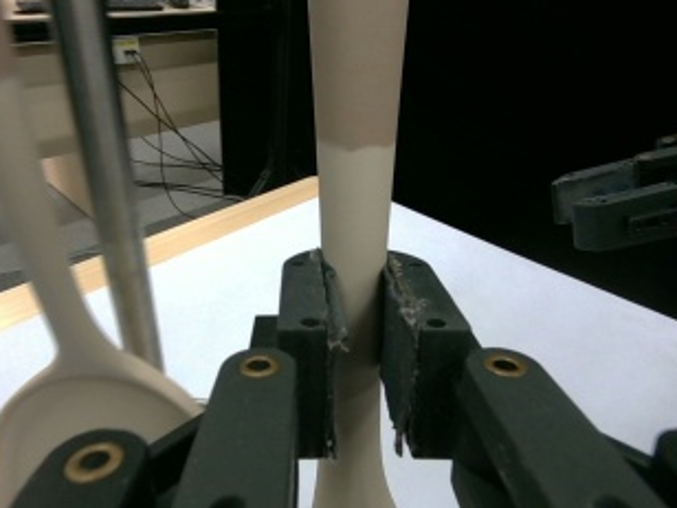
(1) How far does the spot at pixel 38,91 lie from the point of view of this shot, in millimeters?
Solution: 1428 millimeters.
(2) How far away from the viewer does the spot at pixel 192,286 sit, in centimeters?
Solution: Roughly 48.4 centimeters.
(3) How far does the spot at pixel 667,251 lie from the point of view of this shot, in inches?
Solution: 41.8 inches.
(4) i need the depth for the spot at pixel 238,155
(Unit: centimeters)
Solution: Around 166.8 centimeters.
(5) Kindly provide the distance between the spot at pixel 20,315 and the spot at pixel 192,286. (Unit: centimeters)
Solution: That's roughly 16.5 centimeters.
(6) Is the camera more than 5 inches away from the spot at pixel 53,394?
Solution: yes
